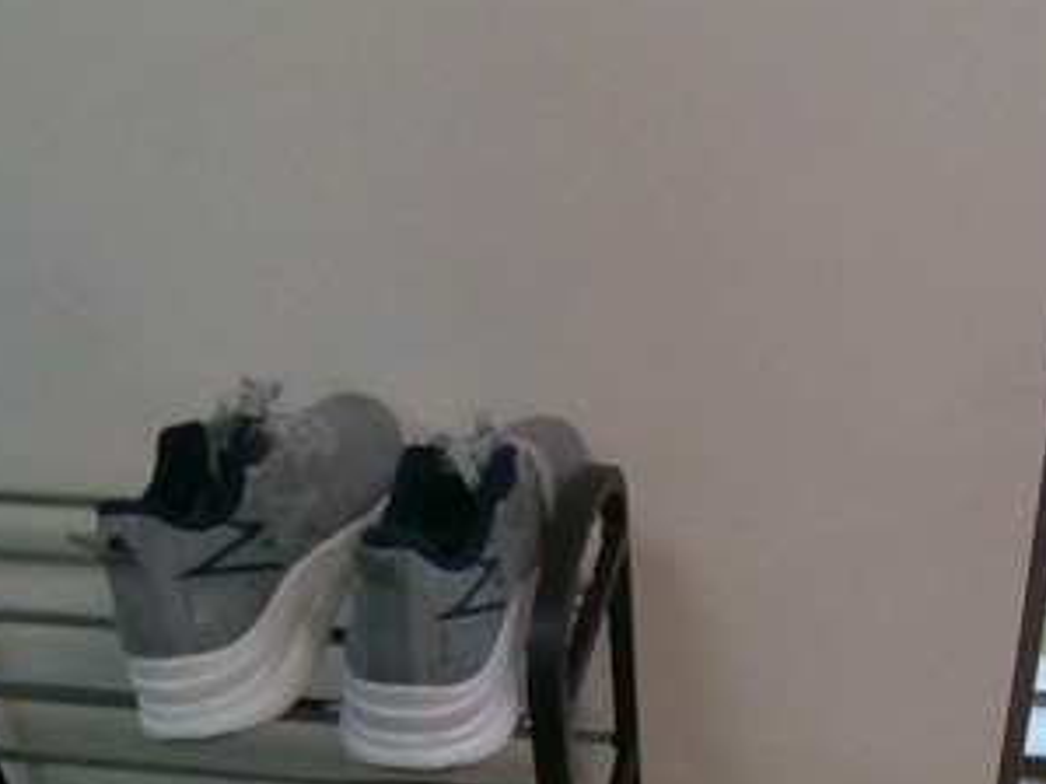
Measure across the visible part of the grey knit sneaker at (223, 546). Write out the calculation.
Real size ≈ 15.4 cm
Opposite edges: (149, 733), (276, 415)
Apparent size = √((276 - 149)² + (733 - 415)²) = 342 px
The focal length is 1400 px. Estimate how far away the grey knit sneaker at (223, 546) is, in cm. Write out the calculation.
Distance = focal length · real size / apparent size = 1400 · 15.4 / 342 = 63.0 cm
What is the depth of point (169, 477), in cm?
61.3
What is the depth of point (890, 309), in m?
0.663
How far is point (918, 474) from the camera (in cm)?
70.3
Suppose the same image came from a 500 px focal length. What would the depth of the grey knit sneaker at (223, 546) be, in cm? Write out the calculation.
Distance = focal length · real size / apparent size = 500 · 15.4 / 342 = 22.5 cm
